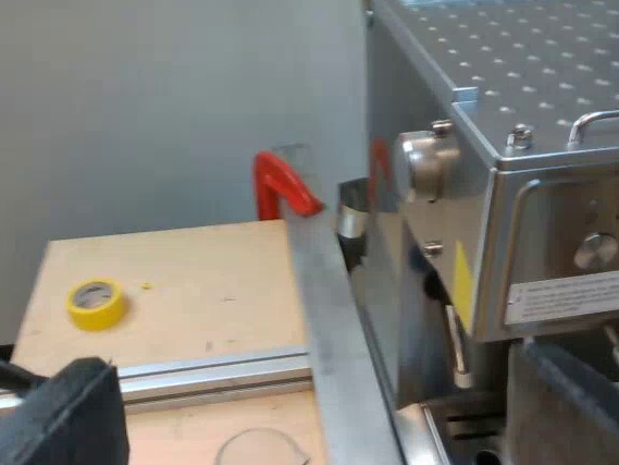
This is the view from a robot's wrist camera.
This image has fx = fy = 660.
Looking at this photo, would you say the spot at pixel (108, 221) is nearer to the camera than the spot at pixel (421, 115)? no
Looking at this photo, would you say the spot at pixel (370, 460) is nearer to the camera than the spot at pixel (28, 52)? yes
Check whether the distance from the camera to the spot at pixel (199, 249) is below 400 mm. no
